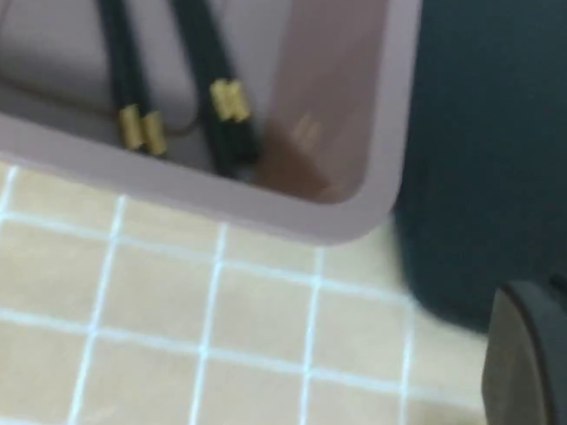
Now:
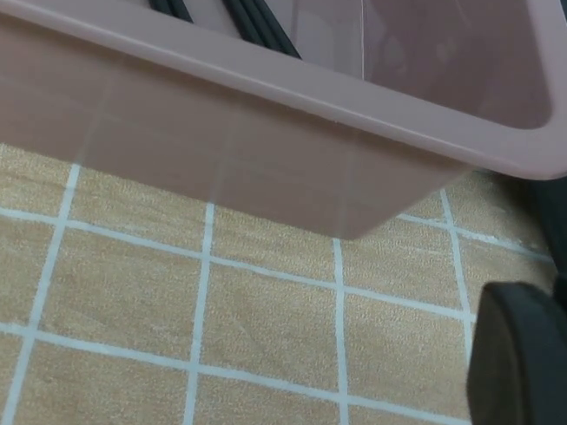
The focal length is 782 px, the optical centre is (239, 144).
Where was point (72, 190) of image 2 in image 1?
[10, 184]
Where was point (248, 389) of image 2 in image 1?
[134, 344]
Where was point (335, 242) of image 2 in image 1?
[224, 219]
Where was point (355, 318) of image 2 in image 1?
[228, 284]
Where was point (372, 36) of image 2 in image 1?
[295, 7]
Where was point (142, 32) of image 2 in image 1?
[27, 150]
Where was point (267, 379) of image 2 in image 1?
[149, 336]
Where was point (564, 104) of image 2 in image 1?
[374, 174]
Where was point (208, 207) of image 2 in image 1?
[121, 193]
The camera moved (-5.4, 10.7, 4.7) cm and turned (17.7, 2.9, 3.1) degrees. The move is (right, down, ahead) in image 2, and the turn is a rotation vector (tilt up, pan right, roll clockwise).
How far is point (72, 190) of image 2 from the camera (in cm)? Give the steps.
Same point in image 1: (10, 184)
Lens distortion: small
Corrected for the turn = (10, 184) rotated by (-17.7, -2.9, -3.1) degrees = (-42, 456)
Disparity in y = 456 - 190 = 266 px
Pixels from centre = 456 - 144 = 312 px
Depth = (focal length * move down - pixels from centre * move ahead) / disparity = (782 * 10.7 - 312 * 4.7) / 266 = (8367.4 - 1466.4) / 266 = 6901 / 266 = 25.9 cm
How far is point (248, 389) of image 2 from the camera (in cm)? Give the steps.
Same point in image 1: (134, 344)
Lens distortion: small
Corrected for the turn = (134, 344) rotated by (-17.7, -2.9, -3.1) degrees = (95, 645)
Disparity in y = 645 - 389 = 256 px
Pixels from centre = 645 - 144 = 501 px
Depth = (focal length * move down - pixels from centre * move ahead) / disparity = (782 * 10.7 - 501 * 4.7) / 256 = (8367.4 - 2354.7) / 256 = 6012.7 / 256 = 23.5 cm
